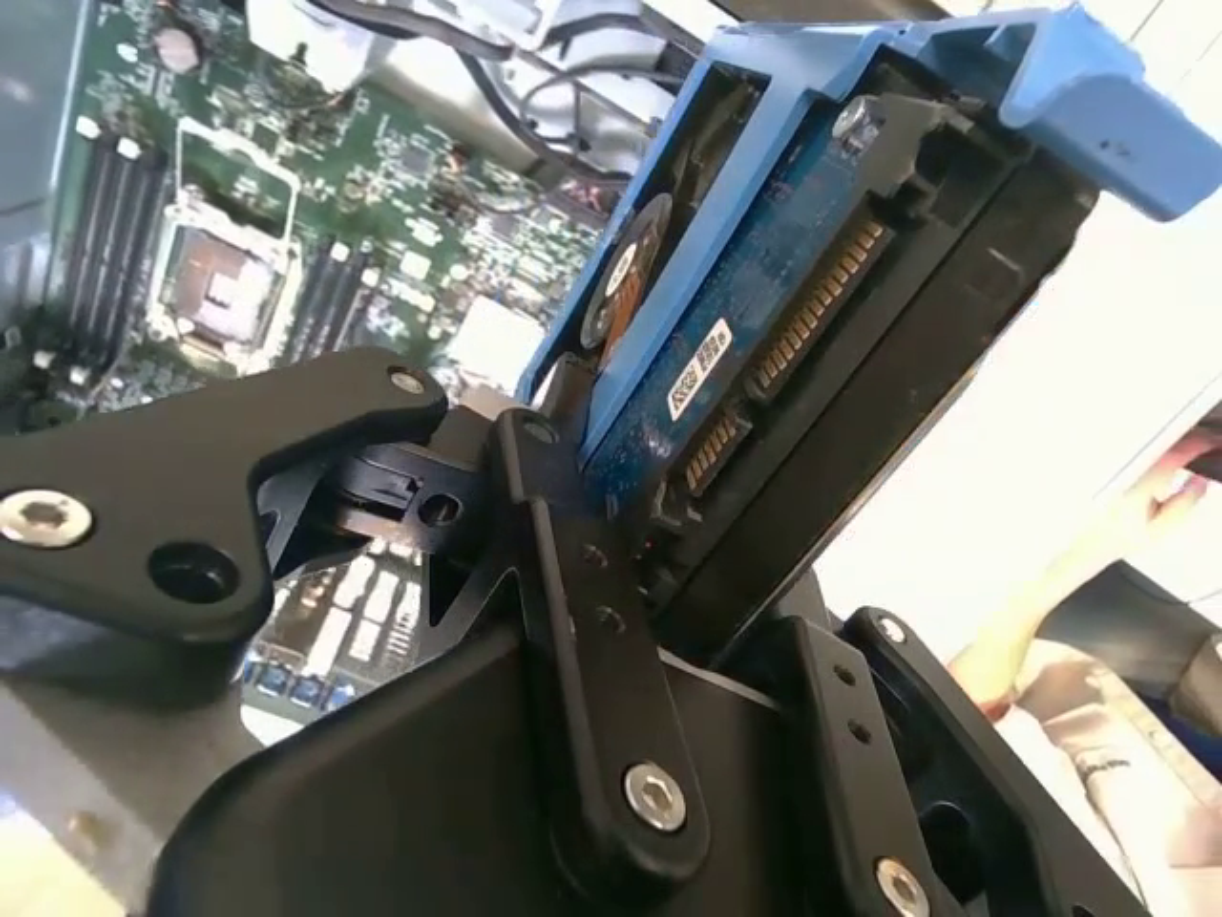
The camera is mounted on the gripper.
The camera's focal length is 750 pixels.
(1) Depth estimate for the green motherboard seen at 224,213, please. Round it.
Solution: about 17in
